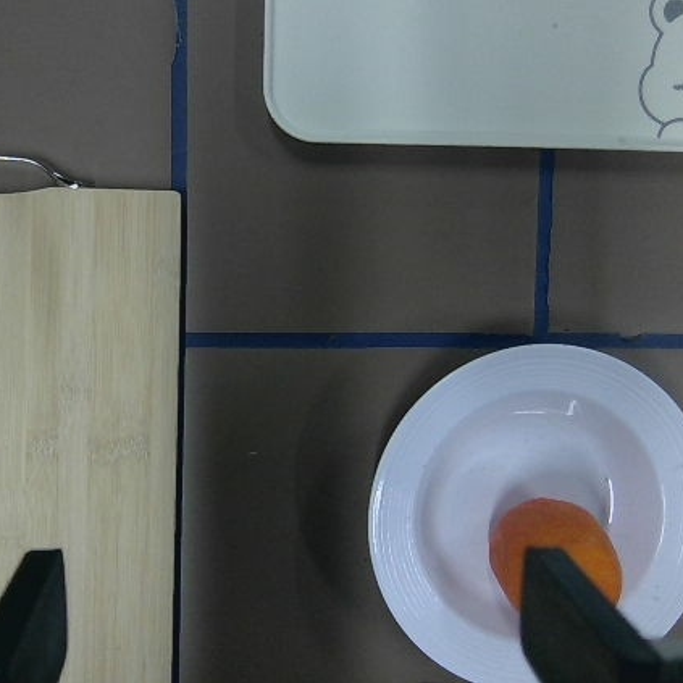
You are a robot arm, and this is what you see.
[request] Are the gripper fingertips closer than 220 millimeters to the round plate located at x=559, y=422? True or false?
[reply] False.
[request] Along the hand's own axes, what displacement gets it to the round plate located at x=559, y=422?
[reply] 203 millimeters to the right / 57 millimeters down / 323 millimeters forward.
